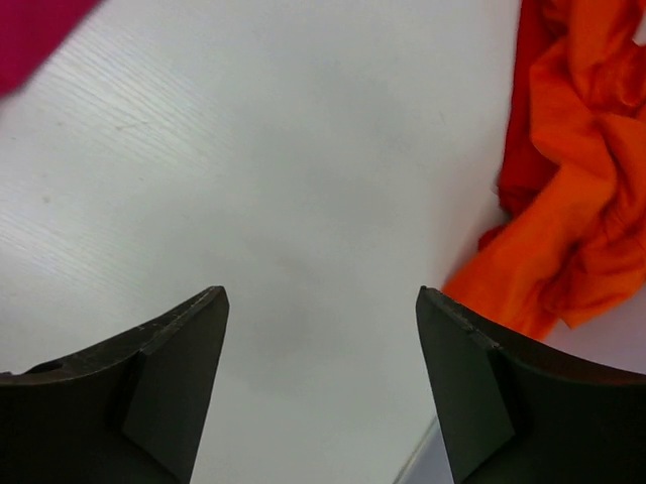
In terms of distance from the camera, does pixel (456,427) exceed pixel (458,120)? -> no
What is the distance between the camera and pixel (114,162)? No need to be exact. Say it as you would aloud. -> two hundred seventy-five millimetres
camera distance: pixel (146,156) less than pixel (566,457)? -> no
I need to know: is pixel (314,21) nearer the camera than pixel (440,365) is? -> no
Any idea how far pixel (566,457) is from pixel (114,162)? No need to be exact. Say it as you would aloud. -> two hundred ninety-four millimetres
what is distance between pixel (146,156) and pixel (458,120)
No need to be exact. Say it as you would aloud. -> two hundred seventy millimetres
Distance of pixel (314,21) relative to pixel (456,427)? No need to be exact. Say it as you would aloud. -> two hundred ninety-nine millimetres
